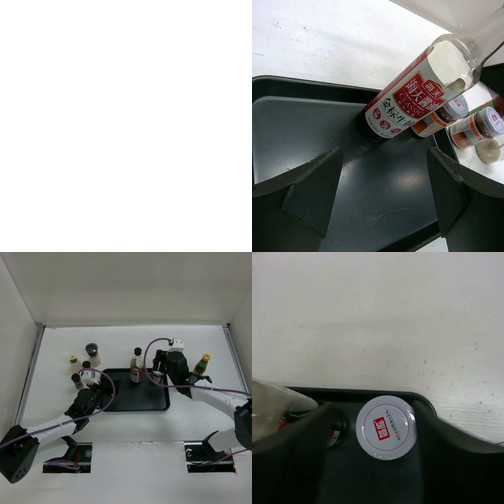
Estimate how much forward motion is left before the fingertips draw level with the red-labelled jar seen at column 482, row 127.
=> 7 inches
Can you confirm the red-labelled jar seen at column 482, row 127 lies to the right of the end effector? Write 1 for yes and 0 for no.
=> 1
